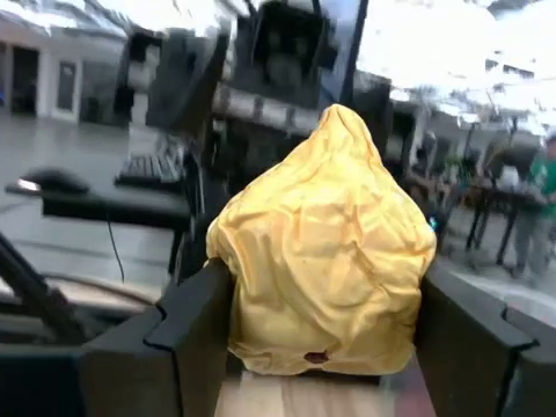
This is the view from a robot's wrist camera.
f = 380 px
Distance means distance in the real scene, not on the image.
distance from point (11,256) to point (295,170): 0.39 meters.
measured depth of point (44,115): 4.65 meters.
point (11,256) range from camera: 0.38 meters.
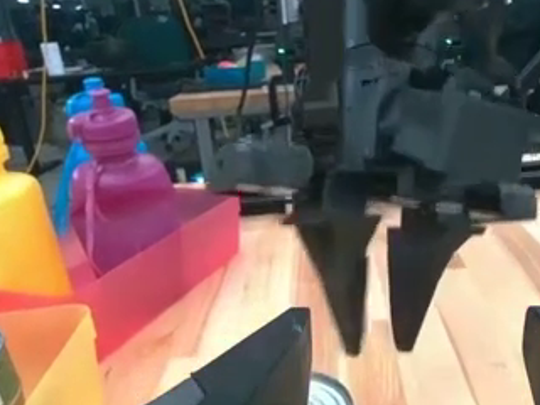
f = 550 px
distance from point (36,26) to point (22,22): 0.09 meters.
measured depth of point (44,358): 0.41 meters.
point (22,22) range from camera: 4.12 meters.
